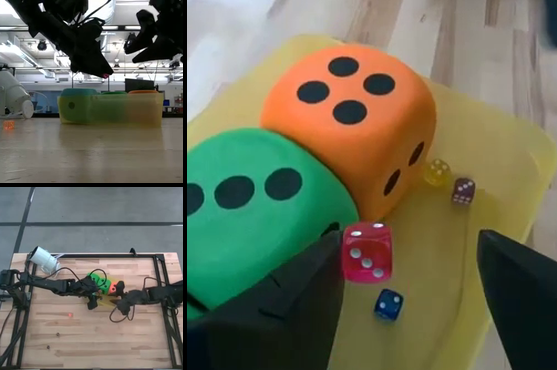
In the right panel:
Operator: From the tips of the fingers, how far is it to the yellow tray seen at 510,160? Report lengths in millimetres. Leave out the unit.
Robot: 185
